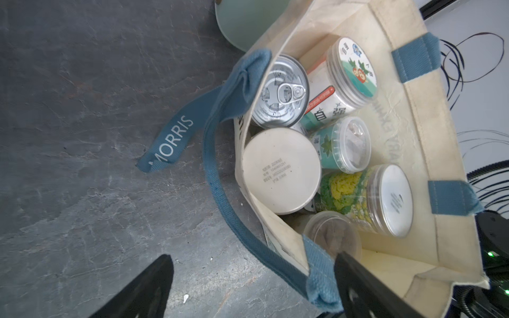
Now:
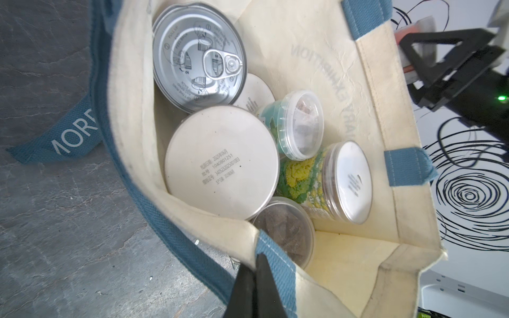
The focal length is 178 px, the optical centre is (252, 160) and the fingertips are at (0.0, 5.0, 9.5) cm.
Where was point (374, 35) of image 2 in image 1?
[422, 80]
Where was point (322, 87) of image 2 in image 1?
[369, 118]
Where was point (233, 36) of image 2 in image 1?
[300, 72]
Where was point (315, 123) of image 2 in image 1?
[363, 145]
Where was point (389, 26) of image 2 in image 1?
[437, 74]
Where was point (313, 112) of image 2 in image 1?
[361, 136]
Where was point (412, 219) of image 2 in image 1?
[453, 246]
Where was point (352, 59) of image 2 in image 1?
[399, 98]
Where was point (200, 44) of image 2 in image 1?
[276, 81]
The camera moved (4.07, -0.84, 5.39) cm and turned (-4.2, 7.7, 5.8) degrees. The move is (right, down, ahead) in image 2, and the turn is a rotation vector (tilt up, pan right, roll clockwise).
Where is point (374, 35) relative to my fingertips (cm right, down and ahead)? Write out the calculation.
Same point in image 1: (422, 80)
Lens distortion: small, but non-square pixels can throw off triangulation
Estimated depth ≈ 17.2 cm
Right of the camera ≈ 11.8 cm
Down from the camera ≈ -11.3 cm
From the fingertips = (right, down, depth) - fingertips = (11.8, -11.3, 17.2) - (0.0, 5.0, 9.5) = (11.8, -16.3, 7.7) cm
Between the fingers? no
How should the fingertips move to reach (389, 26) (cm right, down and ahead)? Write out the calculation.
Same point in image 1: (437, 74)
Lens distortion: small, but non-square pixels can throw off triangulation
Estimated depth ≈ 16.4 cm
Right of the camera ≈ 12.6 cm
Down from the camera ≈ -11.6 cm
From the fingertips = (right, down, depth) - fingertips = (12.6, -11.6, 16.4) - (0.0, 5.0, 9.5) = (12.6, -16.6, 6.9) cm
Between the fingers? no
